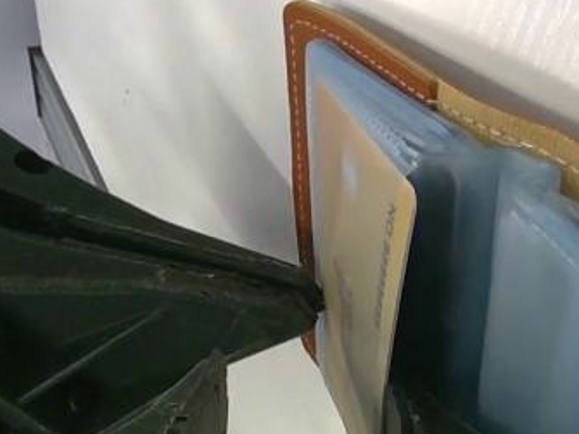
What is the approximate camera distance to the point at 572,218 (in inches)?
3.61

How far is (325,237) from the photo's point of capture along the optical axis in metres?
0.16

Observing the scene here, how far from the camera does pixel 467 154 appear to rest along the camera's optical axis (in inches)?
4.13

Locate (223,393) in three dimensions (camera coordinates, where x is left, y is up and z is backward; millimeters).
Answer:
(14, -37, -140)

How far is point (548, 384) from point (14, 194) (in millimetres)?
132

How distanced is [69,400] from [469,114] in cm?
13.4

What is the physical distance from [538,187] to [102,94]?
0.35 m

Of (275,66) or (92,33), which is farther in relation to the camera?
(92,33)

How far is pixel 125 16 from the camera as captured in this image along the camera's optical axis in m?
0.32

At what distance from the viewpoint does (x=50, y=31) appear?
518 mm

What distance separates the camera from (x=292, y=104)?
16.8cm

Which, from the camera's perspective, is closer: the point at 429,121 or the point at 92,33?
the point at 429,121

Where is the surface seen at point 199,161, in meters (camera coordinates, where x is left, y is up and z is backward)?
(0.035, 0.021, -0.270)

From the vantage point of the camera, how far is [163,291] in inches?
6.32

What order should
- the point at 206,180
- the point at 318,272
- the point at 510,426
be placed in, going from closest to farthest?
the point at 510,426 < the point at 318,272 < the point at 206,180

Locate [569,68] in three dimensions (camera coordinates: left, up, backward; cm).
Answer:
(-4.2, 2.2, -10.0)

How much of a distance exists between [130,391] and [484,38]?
5.16 inches

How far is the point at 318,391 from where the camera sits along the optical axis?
0.699 feet

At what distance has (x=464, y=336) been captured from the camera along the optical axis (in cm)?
11.5

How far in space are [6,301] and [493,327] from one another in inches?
4.72

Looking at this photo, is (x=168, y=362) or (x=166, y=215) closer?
(x=168, y=362)

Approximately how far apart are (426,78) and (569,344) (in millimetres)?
53

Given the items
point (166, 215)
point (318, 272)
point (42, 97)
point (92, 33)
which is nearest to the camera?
point (318, 272)
